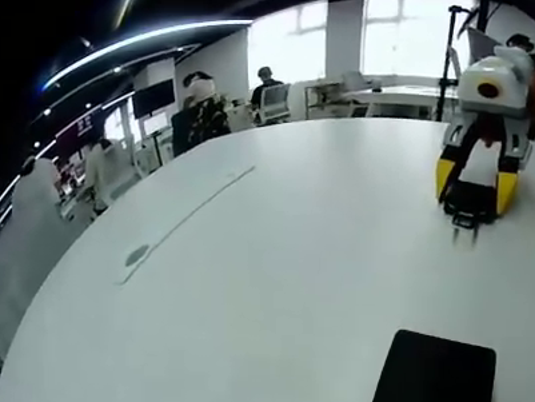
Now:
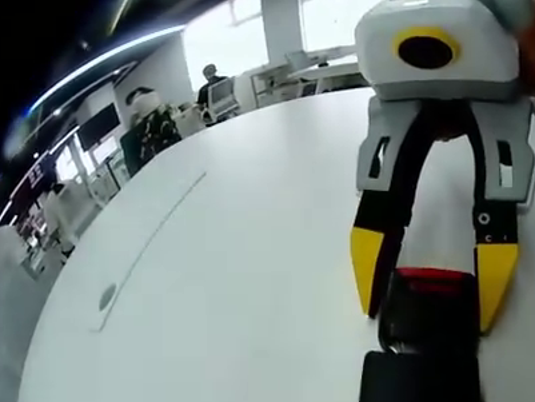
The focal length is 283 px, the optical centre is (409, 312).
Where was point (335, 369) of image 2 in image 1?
[352, 362]
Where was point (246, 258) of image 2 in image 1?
[282, 250]
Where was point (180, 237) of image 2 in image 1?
[219, 220]
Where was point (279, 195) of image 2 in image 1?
[321, 202]
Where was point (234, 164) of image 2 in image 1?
[280, 166]
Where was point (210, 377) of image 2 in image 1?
[226, 348]
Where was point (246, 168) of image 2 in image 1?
[292, 172]
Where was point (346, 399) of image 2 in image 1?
[358, 391]
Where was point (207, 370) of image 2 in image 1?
[224, 342]
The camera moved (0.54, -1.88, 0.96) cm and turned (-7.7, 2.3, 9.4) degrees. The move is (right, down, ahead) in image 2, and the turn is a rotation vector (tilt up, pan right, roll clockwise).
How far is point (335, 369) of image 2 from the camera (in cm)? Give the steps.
Match in image 1: (352, 362)
Lens distortion: small
With the camera's turn undone = (352, 362) rotated by (7.7, -2.3, -9.4) degrees = (347, 333)
Shift in y = 333 - 369 = -36 px
Pixels from centre = 333 - 312 = 21 px
Depth = (focal length × move down - pixels from centre × move ahead) / shift = (283 × (-1.88) - 21 × 0.96) / (-36) = (-532.04 - 20.16) / (-36) = -552.2 / (-36) = 15.3 cm
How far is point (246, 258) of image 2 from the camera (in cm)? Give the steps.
Match in image 1: (282, 250)
Lens distortion: too large to triangulate
Depth by eye ≈ 20.1 cm
